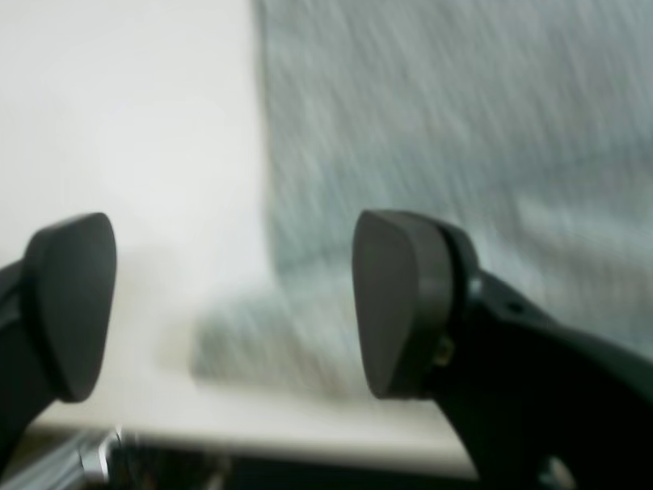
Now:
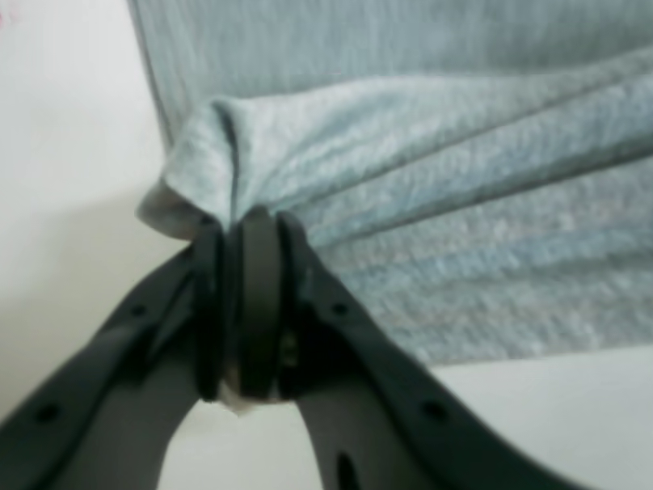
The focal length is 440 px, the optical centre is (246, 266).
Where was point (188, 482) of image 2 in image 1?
[277, 300]
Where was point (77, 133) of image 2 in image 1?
out of view
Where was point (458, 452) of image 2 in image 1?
on the gripper
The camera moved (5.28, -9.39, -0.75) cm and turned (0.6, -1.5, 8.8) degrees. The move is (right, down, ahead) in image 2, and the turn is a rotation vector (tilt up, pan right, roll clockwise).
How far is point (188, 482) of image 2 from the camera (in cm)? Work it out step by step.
Same point in image 1: (277, 300)
Lens distortion: small
Without the rotation = (277, 300) rotated by (-0.6, 1.5, -8.8) degrees = (294, 299)
Disparity in y = 299 - 482 = -183 px
Pixels from centre = 299 - 266 = 33 px
Depth = (focal length · move down - pixels from centre · move ahead) / disparity = (440 · (-9.39) - 33 · (-0.75)) / (-183) = (-4131.6 - (-24.75)) / (-183) = -4106.85 / (-183) = 22.4 cm
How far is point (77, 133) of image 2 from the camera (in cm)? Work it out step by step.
Same point in image 1: out of view, so can't triangulate
Depth ≈ 24.3 cm
